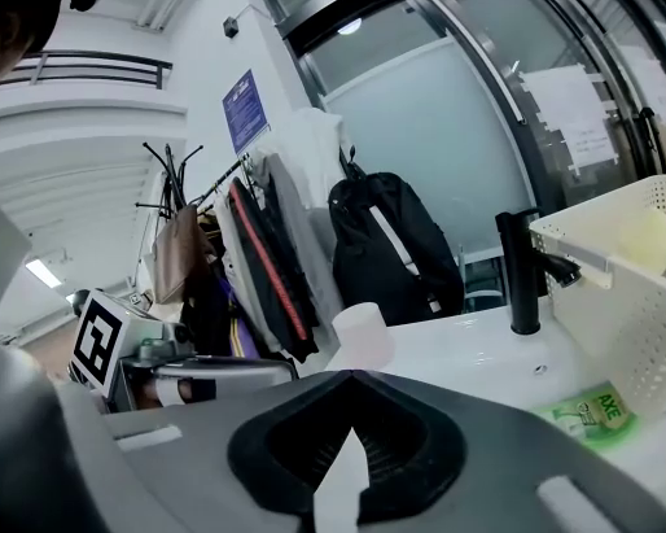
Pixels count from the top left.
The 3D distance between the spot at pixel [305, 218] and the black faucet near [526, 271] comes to 55.8 cm.
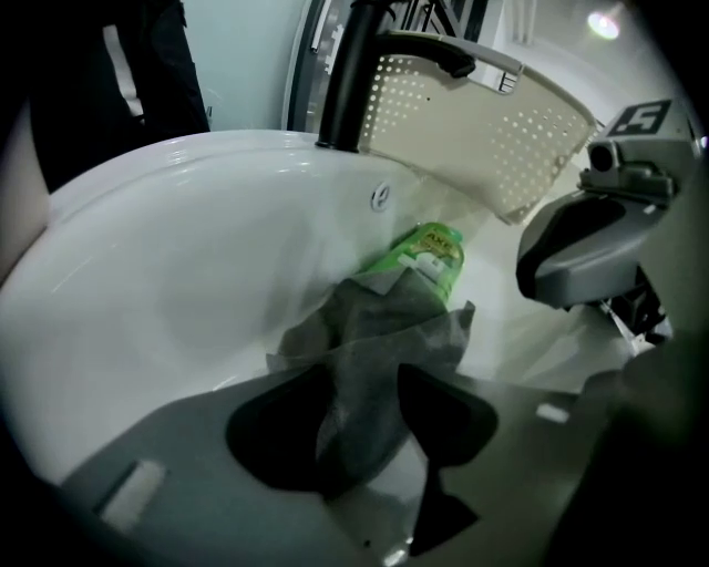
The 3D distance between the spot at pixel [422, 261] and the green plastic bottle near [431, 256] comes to 2.2 cm.
